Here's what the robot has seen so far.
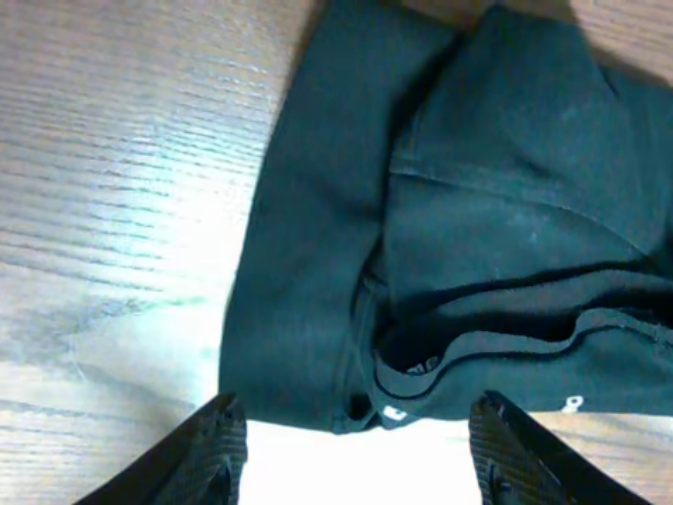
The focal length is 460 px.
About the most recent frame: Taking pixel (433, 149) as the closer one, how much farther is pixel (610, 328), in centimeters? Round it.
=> 3 cm, approximately.
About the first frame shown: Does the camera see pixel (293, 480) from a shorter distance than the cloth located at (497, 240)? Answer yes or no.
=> No.
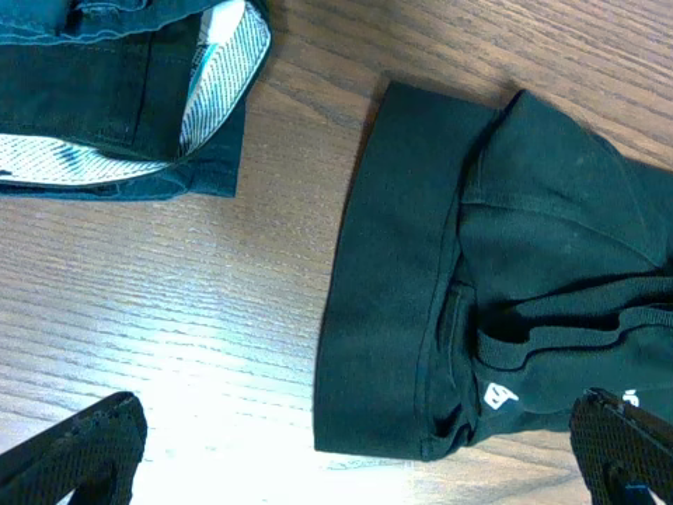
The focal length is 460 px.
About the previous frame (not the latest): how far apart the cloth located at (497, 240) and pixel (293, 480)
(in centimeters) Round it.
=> Looks like 19 cm.
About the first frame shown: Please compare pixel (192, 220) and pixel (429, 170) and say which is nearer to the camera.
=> Going with pixel (429, 170).
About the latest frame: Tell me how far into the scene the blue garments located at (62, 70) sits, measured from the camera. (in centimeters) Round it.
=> 17 cm from the camera.
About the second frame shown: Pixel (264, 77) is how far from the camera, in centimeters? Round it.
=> About 25 cm from the camera.
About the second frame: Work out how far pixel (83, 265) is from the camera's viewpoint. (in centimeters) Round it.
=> Pixel (83, 265) sits about 24 cm away.
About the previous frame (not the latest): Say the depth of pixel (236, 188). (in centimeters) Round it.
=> Its depth is about 20 cm.
